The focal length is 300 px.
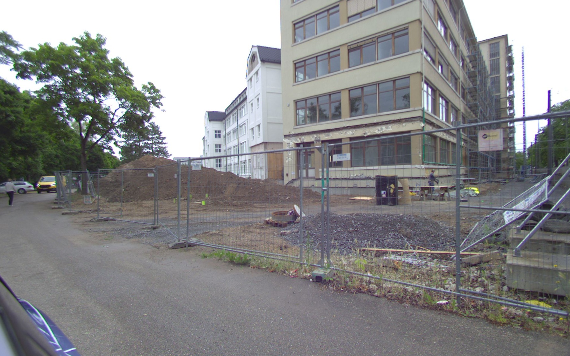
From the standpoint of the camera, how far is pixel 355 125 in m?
25.4

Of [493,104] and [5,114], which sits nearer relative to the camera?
[5,114]

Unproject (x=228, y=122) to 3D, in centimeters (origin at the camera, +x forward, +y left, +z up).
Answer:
(7790, 1360, 1399)

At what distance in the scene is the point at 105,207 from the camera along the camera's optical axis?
54.3 feet

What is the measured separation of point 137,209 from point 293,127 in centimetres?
1753

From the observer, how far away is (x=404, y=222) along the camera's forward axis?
6.81m

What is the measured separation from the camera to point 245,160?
6318cm

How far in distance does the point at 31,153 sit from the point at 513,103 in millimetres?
78208

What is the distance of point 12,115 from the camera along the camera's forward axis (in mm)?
25615

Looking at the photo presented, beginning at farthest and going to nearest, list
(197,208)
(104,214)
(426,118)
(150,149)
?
(150,149) > (426,118) > (197,208) > (104,214)

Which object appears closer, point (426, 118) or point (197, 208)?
point (197, 208)

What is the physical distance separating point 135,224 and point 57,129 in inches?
545

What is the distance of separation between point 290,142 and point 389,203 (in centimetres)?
1651

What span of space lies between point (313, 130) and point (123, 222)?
64.9ft

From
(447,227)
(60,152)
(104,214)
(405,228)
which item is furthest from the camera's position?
(60,152)

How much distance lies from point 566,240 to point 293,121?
25.8 m

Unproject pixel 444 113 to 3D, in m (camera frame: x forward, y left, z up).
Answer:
(30.28, -16.80, 6.30)

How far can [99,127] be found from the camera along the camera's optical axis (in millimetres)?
22974

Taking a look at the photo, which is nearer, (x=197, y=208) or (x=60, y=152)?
(x=197, y=208)

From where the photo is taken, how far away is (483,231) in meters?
6.80

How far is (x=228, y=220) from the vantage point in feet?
37.0

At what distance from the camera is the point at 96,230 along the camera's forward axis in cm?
969

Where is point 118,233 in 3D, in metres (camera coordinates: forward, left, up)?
(9.20, 5.04, -1.70)
